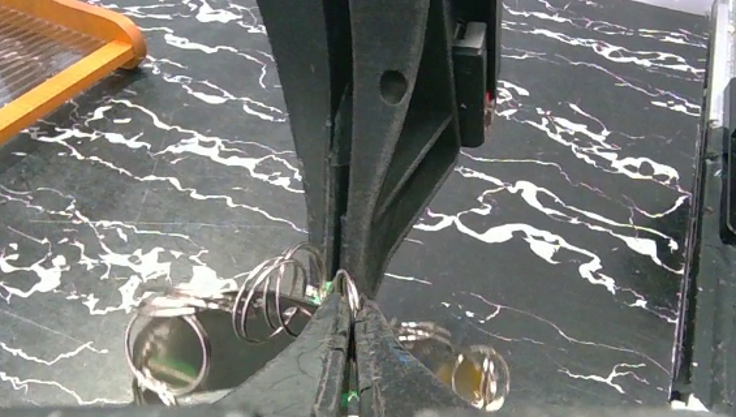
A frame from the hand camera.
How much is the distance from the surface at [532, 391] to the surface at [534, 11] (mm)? 408
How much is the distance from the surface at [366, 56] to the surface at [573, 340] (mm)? 202
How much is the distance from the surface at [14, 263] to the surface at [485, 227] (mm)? 269
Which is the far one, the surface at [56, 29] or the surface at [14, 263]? surface at [56, 29]
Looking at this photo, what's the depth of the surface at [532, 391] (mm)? 266
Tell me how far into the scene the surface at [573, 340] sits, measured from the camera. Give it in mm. 288
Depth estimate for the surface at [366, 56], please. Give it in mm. 155
